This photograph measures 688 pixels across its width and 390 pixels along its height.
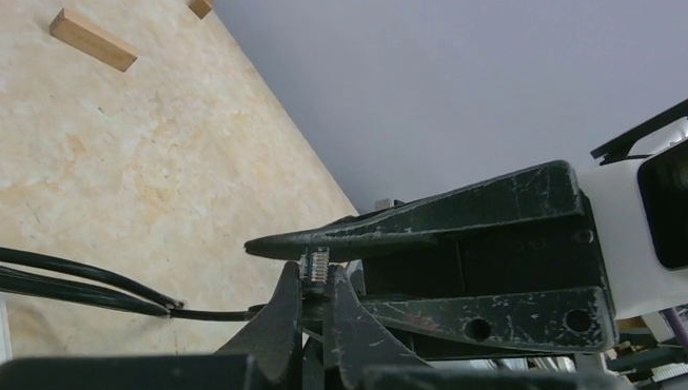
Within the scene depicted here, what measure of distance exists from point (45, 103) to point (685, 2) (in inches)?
30.91

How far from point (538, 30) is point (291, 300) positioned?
0.720 m

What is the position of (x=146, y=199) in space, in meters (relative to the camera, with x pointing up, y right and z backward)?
(-0.004, -0.175, -0.394)

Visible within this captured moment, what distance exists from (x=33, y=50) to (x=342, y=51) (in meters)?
0.490

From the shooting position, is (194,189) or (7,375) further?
(194,189)

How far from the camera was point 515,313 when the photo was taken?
161 millimetres

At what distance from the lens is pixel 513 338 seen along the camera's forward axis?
0.159m

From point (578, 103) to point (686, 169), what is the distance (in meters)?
0.623

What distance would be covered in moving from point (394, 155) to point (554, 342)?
66.3 centimetres

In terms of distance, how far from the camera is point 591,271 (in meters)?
0.166

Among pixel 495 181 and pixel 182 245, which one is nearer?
pixel 495 181

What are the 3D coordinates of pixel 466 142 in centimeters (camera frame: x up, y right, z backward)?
(8.6, 20.2, -77.6)

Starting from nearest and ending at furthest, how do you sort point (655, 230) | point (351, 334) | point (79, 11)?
point (351, 334) → point (655, 230) → point (79, 11)

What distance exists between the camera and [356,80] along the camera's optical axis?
782 millimetres

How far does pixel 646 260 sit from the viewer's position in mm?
169

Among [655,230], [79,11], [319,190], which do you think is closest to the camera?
[655,230]

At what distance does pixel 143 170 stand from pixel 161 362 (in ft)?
1.367

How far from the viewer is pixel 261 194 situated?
1.838 ft

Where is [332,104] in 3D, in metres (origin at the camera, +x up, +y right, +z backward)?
(0.157, -0.022, -0.804)

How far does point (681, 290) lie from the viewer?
0.161m

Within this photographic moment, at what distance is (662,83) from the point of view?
0.689 meters

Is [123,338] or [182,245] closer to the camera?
[123,338]

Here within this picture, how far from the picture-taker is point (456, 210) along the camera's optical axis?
17.3cm
